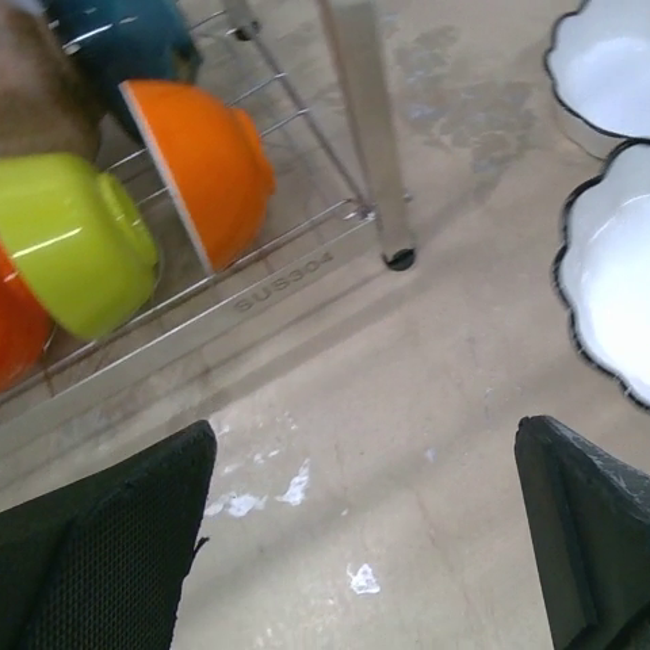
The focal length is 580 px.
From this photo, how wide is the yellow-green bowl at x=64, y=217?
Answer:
Somewhere near 2.8 in.
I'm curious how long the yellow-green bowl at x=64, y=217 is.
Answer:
About 3.9 in, I think.
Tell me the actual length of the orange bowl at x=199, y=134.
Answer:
Around 3.7 in, longest side.
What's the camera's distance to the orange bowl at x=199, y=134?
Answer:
Approximately 11.9 in.
